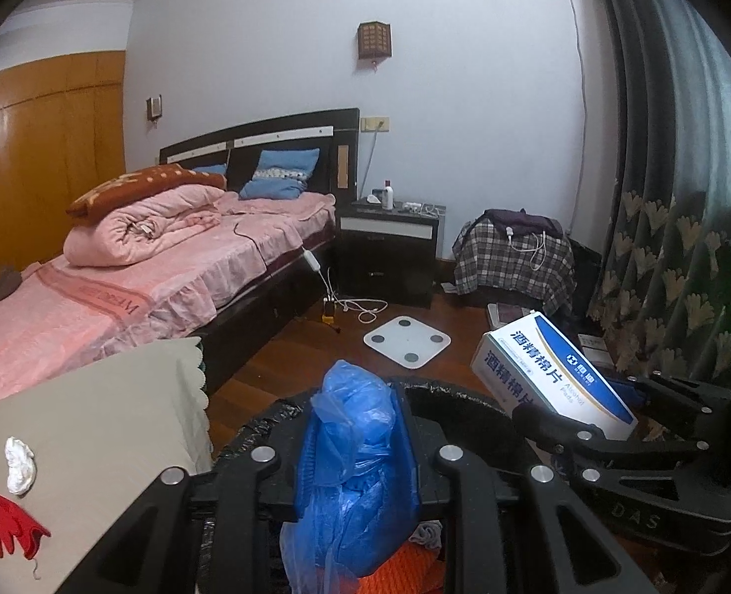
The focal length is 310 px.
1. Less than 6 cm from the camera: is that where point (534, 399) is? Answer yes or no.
No
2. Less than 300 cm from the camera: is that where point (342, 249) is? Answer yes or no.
Yes
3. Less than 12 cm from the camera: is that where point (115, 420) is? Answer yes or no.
No
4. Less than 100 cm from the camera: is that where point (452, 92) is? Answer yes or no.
No
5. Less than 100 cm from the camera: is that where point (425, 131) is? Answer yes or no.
No
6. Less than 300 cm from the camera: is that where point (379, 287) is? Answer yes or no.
Yes
